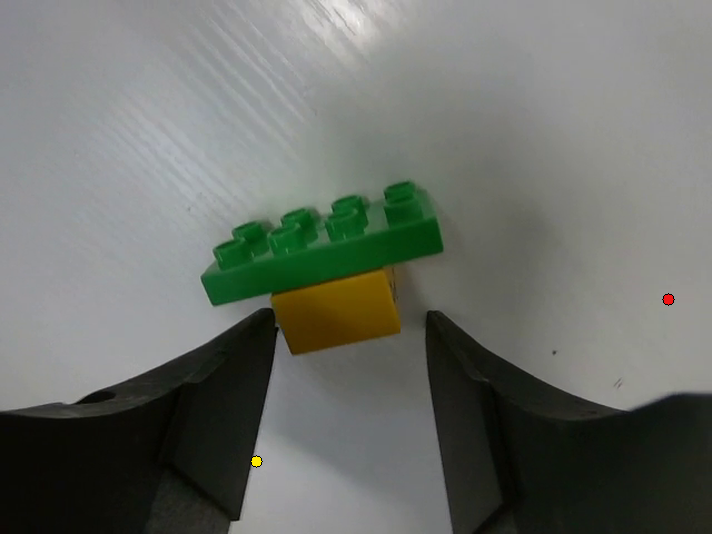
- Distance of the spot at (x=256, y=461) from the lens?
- 179 millimetres
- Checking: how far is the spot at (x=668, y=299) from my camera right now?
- 144 millimetres
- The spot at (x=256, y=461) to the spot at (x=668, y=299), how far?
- 166 millimetres
